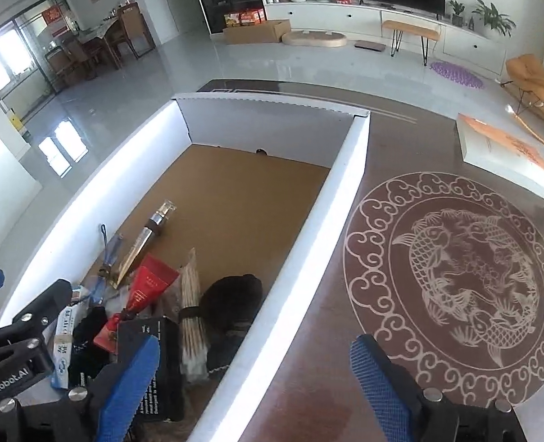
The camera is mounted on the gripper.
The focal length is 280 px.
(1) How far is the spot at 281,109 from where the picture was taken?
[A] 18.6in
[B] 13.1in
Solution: B
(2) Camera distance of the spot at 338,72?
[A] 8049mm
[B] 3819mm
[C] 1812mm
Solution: C
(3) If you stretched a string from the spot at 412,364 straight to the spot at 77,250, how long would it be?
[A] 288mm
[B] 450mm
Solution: B
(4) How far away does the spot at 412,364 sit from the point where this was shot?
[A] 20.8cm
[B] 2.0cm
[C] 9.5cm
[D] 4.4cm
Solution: A
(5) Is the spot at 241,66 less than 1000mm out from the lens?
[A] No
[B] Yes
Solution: A
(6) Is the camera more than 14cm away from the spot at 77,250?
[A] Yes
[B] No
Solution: A
